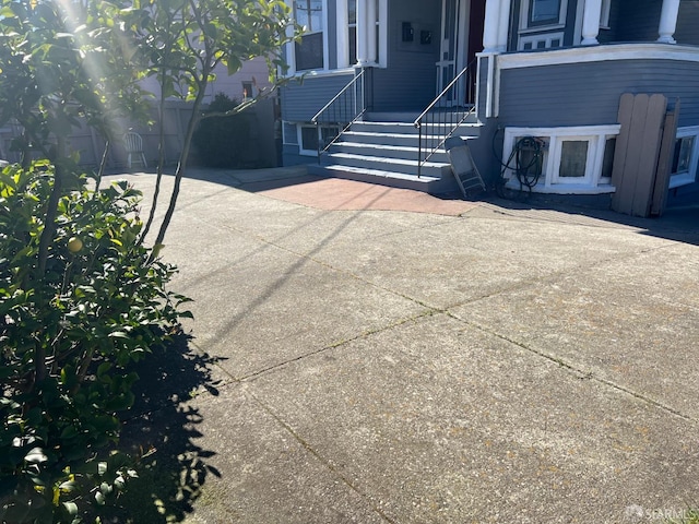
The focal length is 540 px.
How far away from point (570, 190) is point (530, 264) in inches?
151

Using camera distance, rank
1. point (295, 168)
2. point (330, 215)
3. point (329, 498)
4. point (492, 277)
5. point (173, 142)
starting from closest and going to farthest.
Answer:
1. point (329, 498)
2. point (492, 277)
3. point (330, 215)
4. point (295, 168)
5. point (173, 142)

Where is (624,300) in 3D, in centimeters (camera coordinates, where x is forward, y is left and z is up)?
(448, -226, -32)

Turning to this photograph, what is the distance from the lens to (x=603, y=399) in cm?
304

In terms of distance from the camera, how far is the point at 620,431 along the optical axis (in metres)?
2.74

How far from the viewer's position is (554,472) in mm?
2461

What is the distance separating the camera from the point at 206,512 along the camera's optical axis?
2262 mm

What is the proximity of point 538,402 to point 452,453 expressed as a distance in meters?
0.71

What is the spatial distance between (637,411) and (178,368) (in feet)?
8.79

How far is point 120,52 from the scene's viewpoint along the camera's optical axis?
2.53 m

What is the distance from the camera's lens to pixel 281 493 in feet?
7.72

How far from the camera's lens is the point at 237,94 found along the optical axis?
24297 millimetres

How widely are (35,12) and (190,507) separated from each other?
2.05 meters

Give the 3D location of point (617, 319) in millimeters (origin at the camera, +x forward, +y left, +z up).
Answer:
(4121, -2031, -434)

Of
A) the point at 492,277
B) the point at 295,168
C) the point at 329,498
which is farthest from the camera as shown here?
the point at 295,168

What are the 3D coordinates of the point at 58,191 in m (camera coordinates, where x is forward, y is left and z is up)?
(2.22, 1.19, 0.29)

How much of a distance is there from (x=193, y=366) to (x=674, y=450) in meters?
2.70

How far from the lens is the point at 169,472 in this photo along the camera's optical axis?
250 cm

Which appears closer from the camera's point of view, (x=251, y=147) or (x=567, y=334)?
(x=567, y=334)

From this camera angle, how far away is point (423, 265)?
5.45 m

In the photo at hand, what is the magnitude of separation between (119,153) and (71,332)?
538 inches

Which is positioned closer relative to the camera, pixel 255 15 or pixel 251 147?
pixel 255 15

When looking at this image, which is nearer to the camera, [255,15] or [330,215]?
[255,15]
